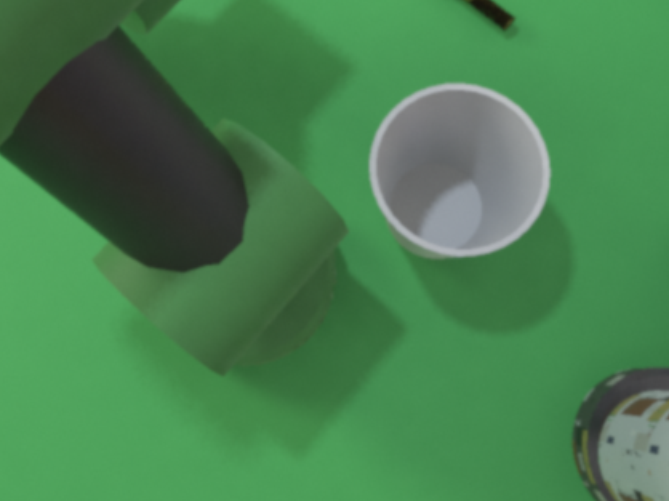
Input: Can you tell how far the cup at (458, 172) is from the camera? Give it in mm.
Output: 470 millimeters.
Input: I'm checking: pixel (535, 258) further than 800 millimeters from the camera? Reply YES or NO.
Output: NO.
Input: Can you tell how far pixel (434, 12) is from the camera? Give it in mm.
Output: 491 millimeters.
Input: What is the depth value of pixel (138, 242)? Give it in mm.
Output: 298 millimeters.
